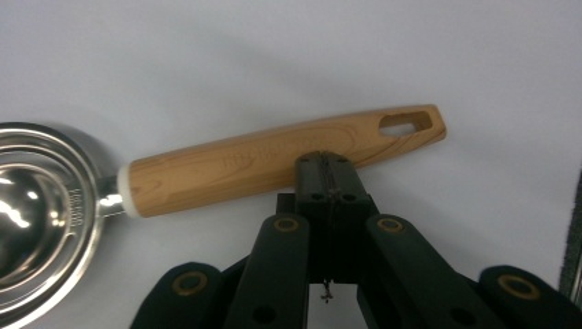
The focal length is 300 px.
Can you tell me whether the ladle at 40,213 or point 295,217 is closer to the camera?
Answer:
point 295,217
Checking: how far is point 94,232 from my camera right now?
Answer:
0.142 meters
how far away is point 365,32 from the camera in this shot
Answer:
0.181 meters
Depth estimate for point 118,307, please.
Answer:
0.155 meters
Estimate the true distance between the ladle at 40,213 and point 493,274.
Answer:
0.181 meters
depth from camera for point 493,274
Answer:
0.061 meters
